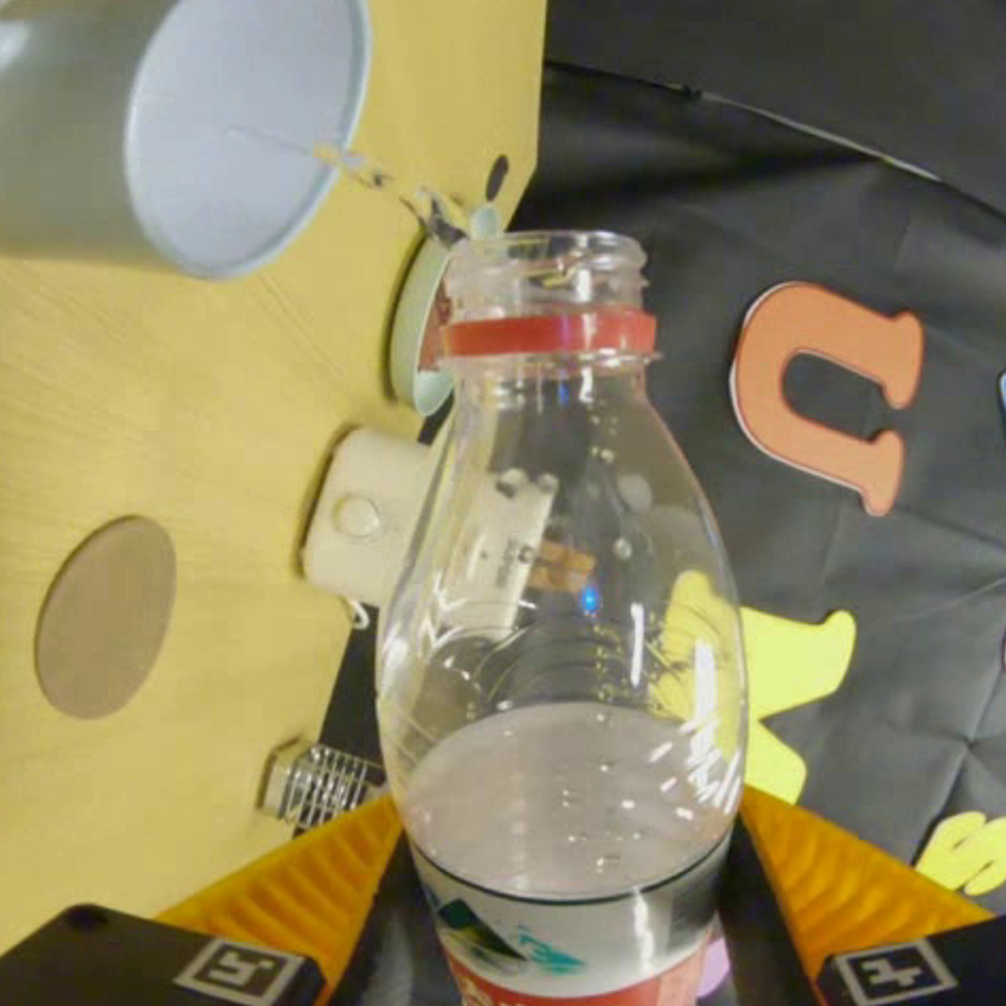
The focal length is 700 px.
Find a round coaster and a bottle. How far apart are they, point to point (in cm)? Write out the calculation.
Round coaster: pixel (107, 617), depth ~ 26.8 cm
Bottle: pixel (561, 653), depth ~ 9.1 cm
Difference in the image plane ~ 21.6 cm
Depth difference = 26.8 - 9.1 = 17.7 cm
Total distance = sqrt(difference in the image plane**2 + depth difference**2) = sqrt(21.6**2 + 17.7**2) = 27.9 cm
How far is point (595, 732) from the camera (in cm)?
9.0
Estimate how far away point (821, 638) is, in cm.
89.5
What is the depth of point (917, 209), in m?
0.96
